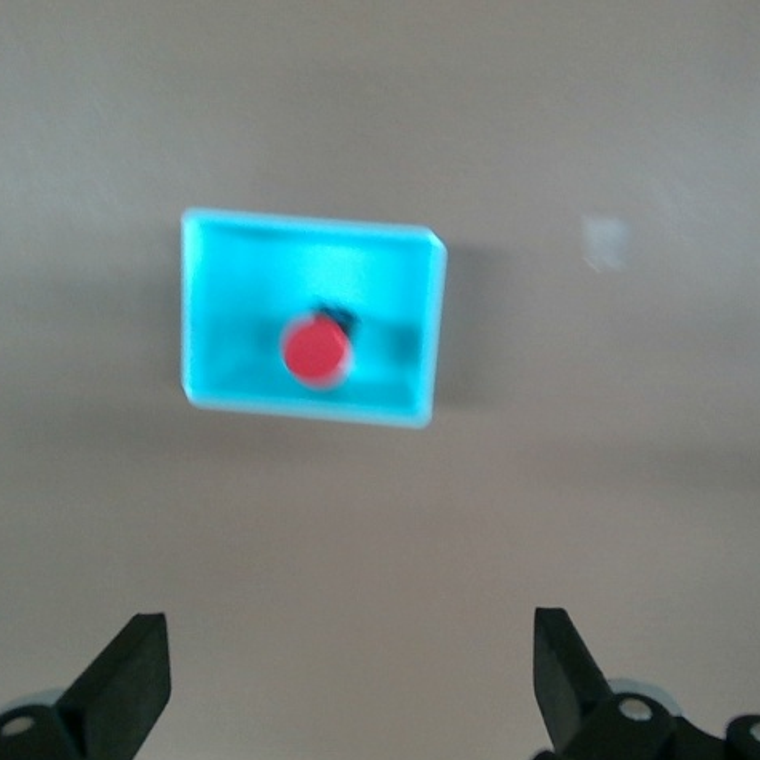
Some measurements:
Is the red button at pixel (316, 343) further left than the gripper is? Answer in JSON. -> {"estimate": true}
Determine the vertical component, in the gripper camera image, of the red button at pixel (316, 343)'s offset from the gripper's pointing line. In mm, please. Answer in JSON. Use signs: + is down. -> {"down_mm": -73}
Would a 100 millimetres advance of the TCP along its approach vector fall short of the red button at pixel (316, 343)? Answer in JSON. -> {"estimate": true}
